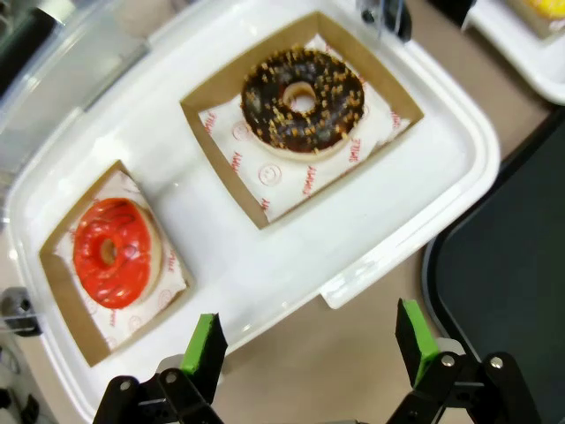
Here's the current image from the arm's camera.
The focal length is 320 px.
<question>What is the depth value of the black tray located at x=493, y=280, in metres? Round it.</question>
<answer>0.21 m</answer>
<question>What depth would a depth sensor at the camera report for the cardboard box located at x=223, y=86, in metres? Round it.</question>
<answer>0.25 m</answer>
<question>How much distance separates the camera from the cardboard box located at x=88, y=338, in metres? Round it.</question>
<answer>0.25 m</answer>
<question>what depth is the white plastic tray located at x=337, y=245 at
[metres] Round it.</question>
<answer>0.24 m</answer>
